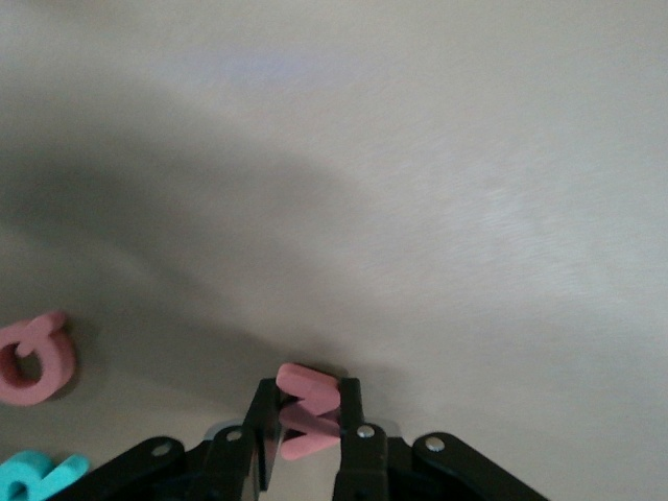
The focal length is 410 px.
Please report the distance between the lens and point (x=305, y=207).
15.3 centimetres from the camera.
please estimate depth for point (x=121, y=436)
It's about 16.4 centimetres away.
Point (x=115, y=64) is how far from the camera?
14.7 centimetres or so.
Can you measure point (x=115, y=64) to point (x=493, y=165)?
14.5 centimetres
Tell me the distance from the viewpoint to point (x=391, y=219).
Somewhere near 15.4 centimetres.
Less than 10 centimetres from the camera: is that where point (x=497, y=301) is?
no
